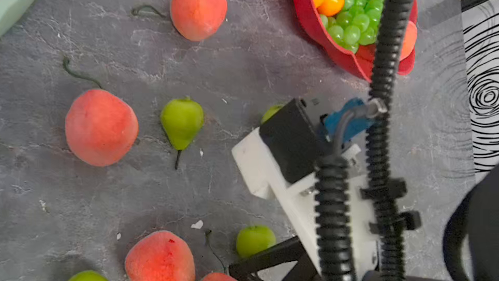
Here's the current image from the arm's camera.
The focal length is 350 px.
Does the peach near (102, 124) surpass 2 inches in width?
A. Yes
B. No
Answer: B. No
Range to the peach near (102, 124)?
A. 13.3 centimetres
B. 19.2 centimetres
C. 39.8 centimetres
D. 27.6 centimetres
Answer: B. 19.2 centimetres
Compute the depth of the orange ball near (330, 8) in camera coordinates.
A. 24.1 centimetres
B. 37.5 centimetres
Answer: B. 37.5 centimetres
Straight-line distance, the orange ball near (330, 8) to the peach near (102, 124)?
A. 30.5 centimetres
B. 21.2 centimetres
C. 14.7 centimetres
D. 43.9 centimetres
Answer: A. 30.5 centimetres
